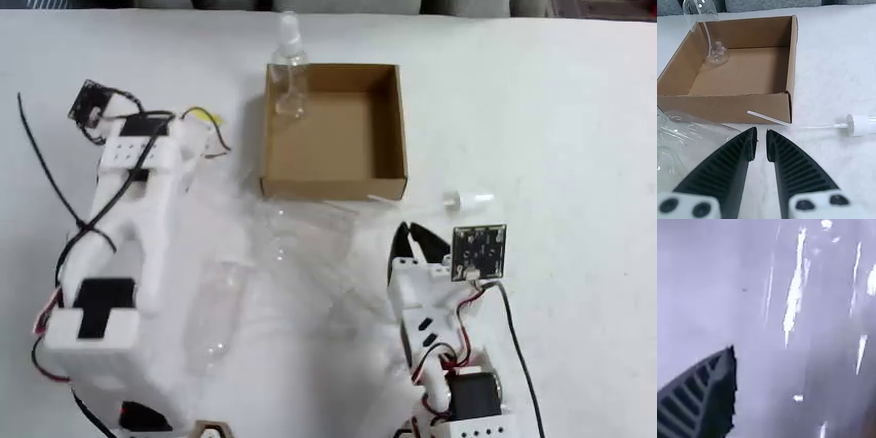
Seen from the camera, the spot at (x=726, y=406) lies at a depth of 12 centimeters.
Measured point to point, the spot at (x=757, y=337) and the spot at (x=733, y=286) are 2 centimeters apart.
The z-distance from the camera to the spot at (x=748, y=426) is 19 centimeters.
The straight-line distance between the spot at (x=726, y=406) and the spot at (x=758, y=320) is 6 centimeters.
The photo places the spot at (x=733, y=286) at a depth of 17 centimeters.
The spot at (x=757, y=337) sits 18 centimeters from the camera.
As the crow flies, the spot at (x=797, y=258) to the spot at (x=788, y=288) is 1 centimeter.
